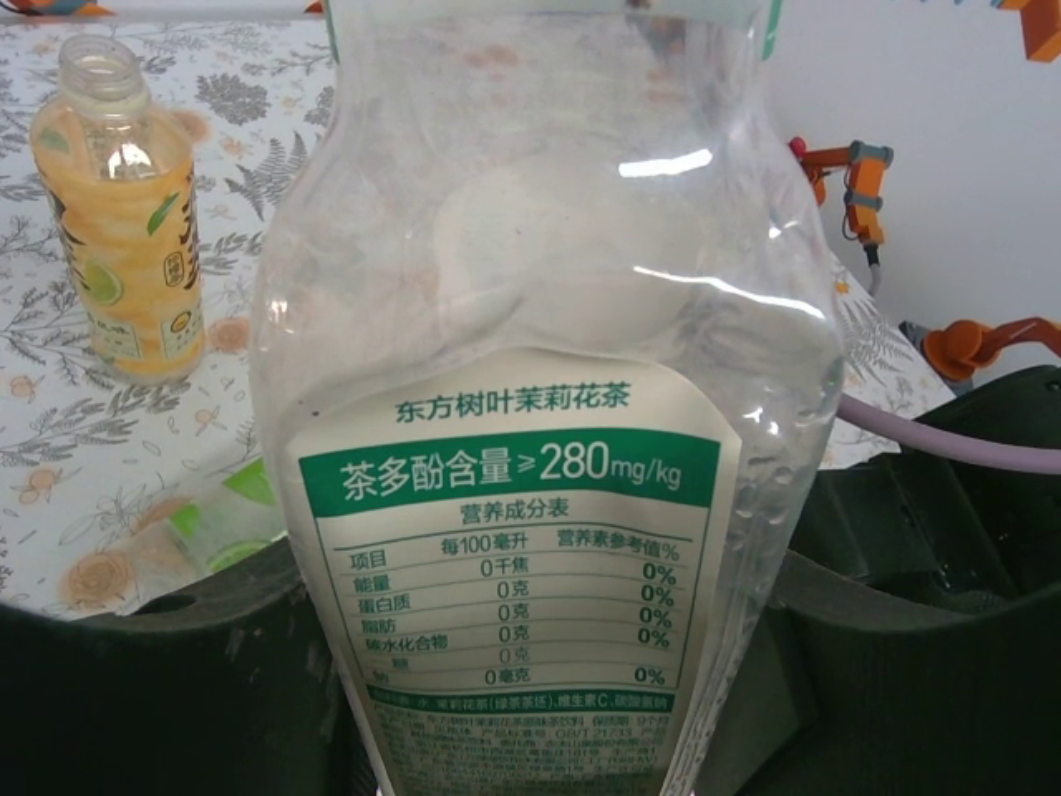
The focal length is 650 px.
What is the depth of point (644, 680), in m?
0.080
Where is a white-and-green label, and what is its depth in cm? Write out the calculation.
Location: (521, 509)
Opposite edges: (320, 572), (717, 572)
Size in pixels = 717 - 320 = 397 px
Physical size ~ 4.4 cm
Distance from the camera = focal length * physical size / size in pixels = 650 * 4.4 / 397 = 7.2 cm
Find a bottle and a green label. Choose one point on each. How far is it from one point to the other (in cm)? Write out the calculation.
Bottle: at (111, 156), depth ~ 27.2 cm
Green label: at (635, 463), depth ~ 6.6 cm
Offset in the image plane ~ 21.5 cm
Depth offset = 27.2 - 6.6 = 20.6 cm
Distance = sqrt(offset in the image plane**2 + depth offset**2) = sqrt(21.5**2 + 20.6**2) = 29.8 cm
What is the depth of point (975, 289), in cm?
72.8
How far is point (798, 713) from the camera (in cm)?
6.6
